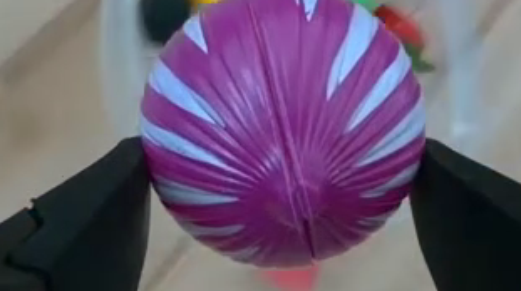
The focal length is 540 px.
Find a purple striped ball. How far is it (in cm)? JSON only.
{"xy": [285, 112], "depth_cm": 9.5}
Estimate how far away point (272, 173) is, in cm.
9.5
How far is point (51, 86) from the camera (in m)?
0.248
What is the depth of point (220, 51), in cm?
10.0
